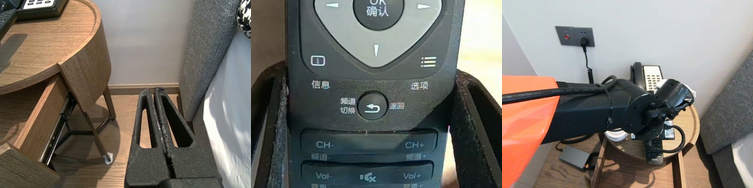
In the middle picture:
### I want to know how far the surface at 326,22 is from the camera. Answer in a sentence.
It's about 9.1 cm away.

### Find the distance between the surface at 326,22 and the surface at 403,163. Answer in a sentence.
They're about 4.3 cm apart.

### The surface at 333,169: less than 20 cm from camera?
yes

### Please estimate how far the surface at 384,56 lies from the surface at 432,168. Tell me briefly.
Approximately 3.5 cm.

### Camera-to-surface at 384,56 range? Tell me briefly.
Roughly 9.5 cm.

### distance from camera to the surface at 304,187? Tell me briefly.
10.6 cm from the camera.

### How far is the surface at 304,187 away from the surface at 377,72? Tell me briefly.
About 3.8 cm, straight-line.

